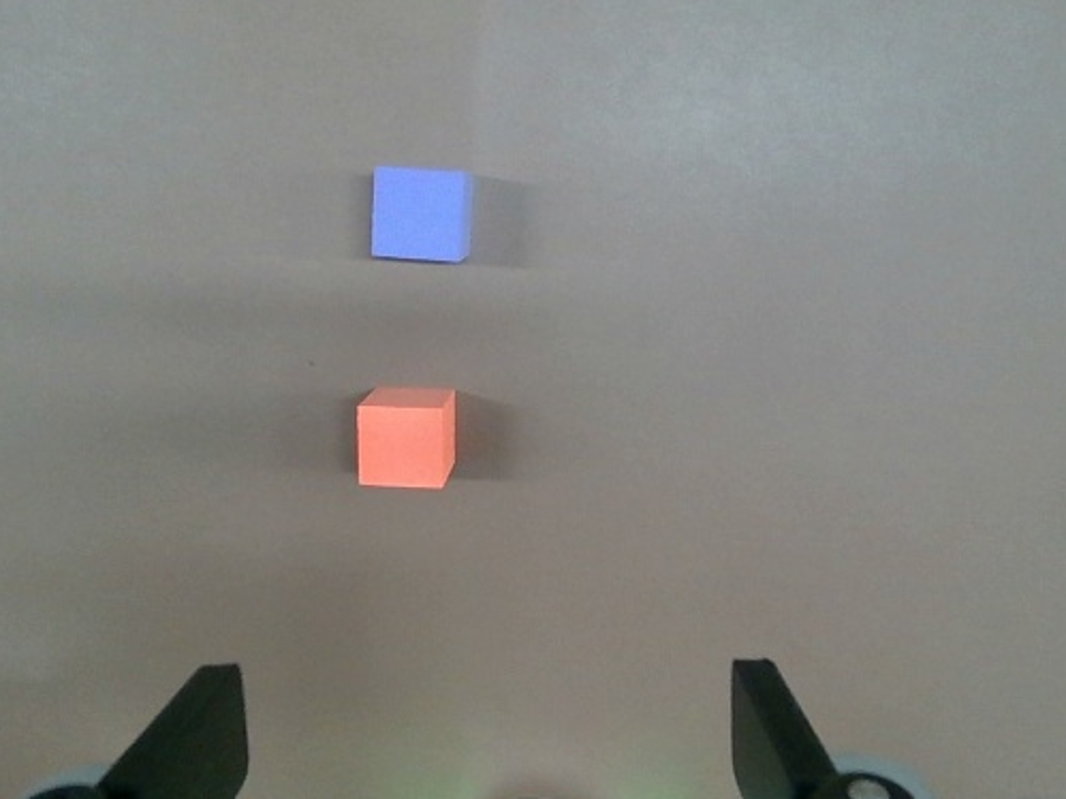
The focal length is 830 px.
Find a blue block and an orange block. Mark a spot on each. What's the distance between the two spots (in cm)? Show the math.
Blue block: at (421, 206), depth ≈ 55.8 cm
Orange block: at (406, 426), depth ≈ 59.1 cm
Difference across the image ≈ 15.1 cm
Depth difference = 59.1 − 55.8 = 3.3 cm
Distance = √(difference across the image² + depth difference²) = √(15.1² + 3.3²) = 15.5 cm
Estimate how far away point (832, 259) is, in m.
0.612
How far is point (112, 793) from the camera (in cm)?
11.4
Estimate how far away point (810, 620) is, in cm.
68.0
